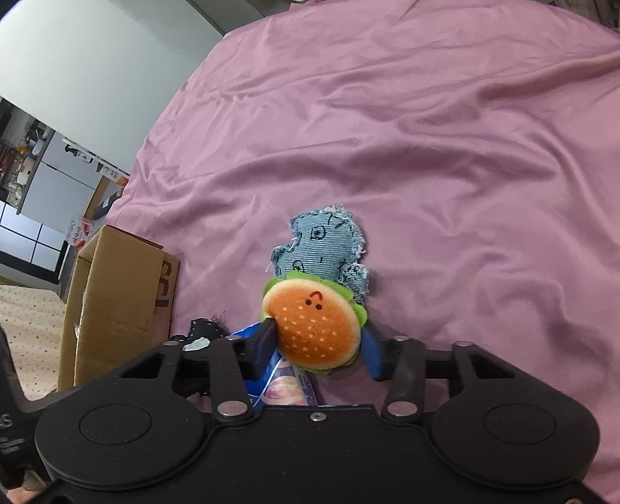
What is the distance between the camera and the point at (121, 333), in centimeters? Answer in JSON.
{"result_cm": 21.6}
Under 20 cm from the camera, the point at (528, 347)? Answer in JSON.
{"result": true}
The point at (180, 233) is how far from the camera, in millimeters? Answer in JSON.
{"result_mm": 306}
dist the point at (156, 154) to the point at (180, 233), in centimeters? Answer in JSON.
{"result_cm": 23.9}
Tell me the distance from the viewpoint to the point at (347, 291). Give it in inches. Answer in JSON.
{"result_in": 5.5}
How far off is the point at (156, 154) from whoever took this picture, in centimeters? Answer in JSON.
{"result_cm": 43.5}
